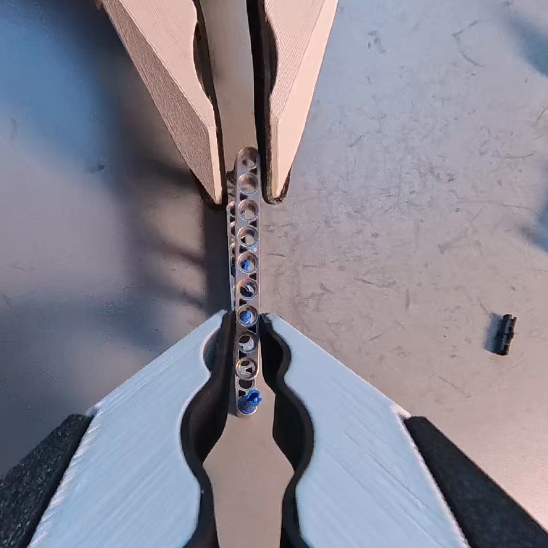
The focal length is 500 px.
Distance between the surface at [137, 334] and the surface at [385, 63] please
(Unit: centimeters) Roughly is fine.
16 centimetres
Tell me the distance from the camera to the surface at [385, 63]. (Unit: centimeters) Roughly is fine.
24 centimetres
Report the point-to-point distance between the surface at [29, 194] and the surface at [539, 380]. (Unit: centimeters) Roughly is fine.
21 centimetres
Please determine how far apart the surface at [503, 123] and the surface at [299, 401] are. (Unit: centimeters) Roughly is fine.
19 centimetres
So how far away from us is the surface at [299, 401] in this picture (centimeters)? Roughly is fine.
10 centimetres
Is the surface at [503, 123] in excess of 14 centimetres from the lens? Write 1 for yes and 0 for no.
1
